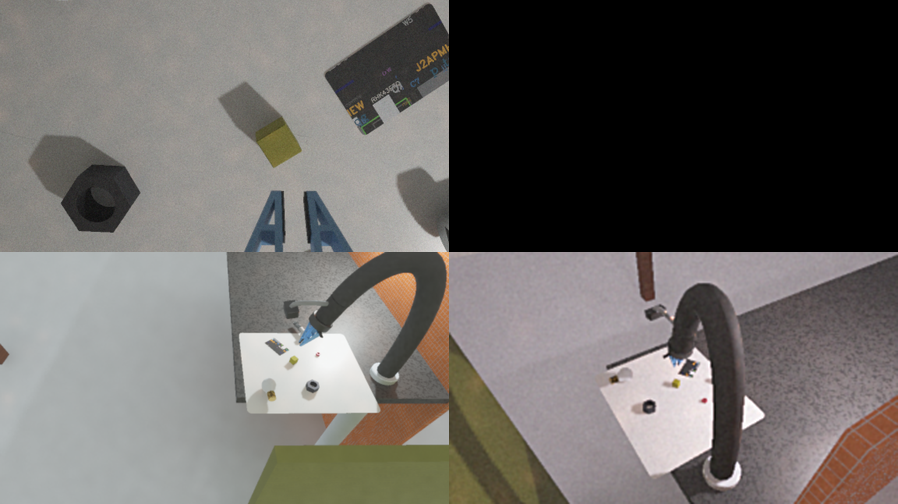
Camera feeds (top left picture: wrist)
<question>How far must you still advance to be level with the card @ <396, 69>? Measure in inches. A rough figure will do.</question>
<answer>4</answer>
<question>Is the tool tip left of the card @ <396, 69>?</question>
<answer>yes</answer>
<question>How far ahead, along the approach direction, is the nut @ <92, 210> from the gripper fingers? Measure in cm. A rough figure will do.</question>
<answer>5</answer>
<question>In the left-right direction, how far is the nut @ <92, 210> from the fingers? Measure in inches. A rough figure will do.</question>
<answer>5 to the left</answer>
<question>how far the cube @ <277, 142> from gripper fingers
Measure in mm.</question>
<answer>66</answer>
